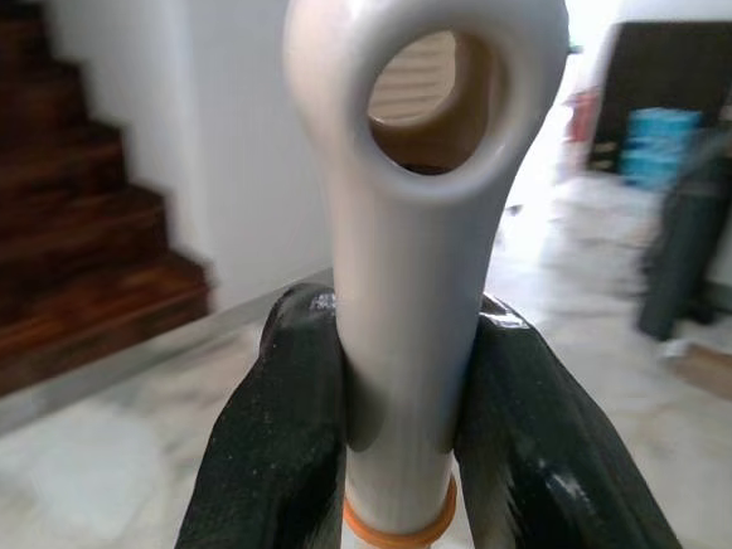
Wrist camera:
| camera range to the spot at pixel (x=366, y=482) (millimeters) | 90 |
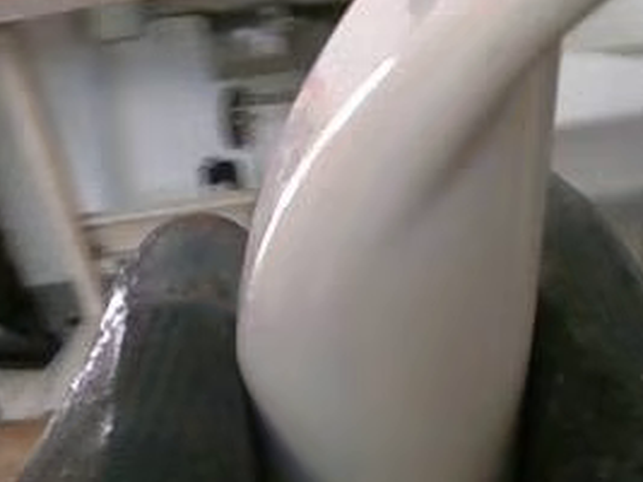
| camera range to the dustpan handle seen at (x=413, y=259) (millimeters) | 58 |
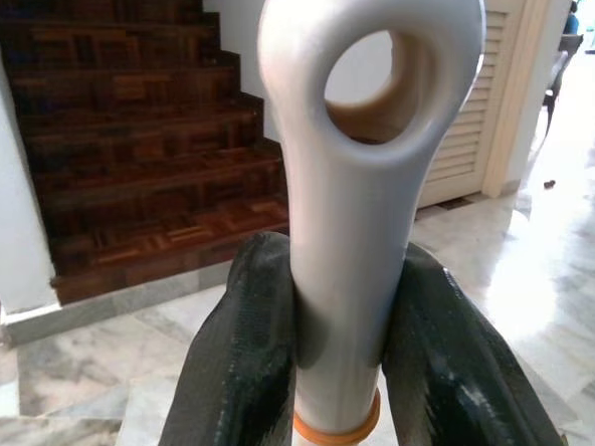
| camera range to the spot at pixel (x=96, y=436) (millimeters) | 893 |
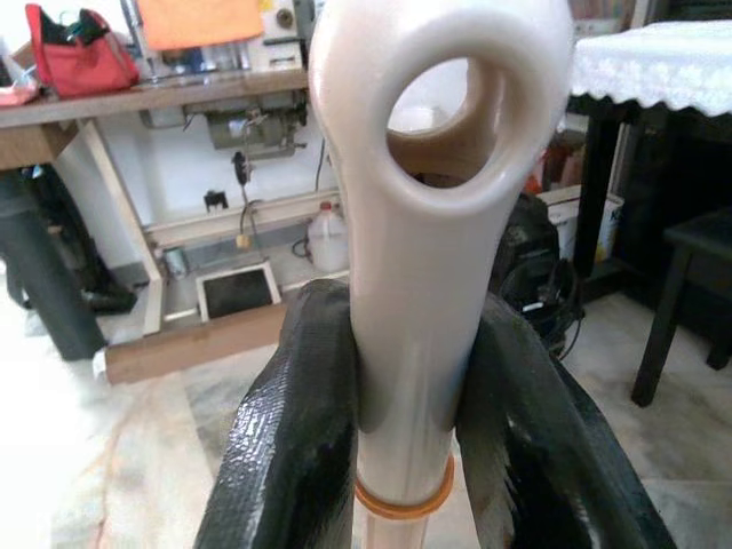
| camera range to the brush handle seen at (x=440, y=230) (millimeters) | 59 |
